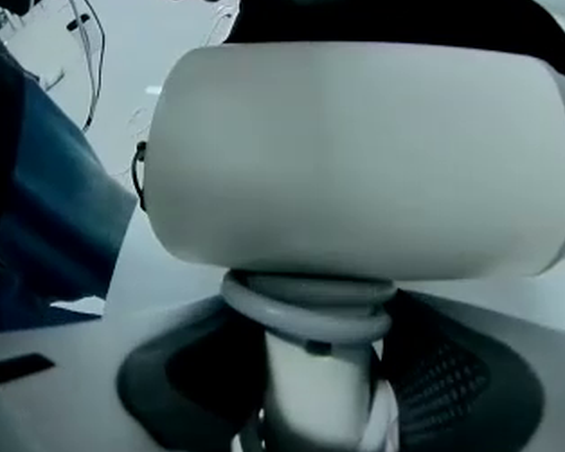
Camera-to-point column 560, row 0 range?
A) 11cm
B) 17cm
B

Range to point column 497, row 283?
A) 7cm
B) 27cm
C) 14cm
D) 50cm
C

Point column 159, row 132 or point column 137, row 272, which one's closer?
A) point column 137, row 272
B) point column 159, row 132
B

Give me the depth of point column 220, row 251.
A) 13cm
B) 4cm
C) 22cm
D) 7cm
D

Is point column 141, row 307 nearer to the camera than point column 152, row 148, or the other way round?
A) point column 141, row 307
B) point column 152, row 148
B

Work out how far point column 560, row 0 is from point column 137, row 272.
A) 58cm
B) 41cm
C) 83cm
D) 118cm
A

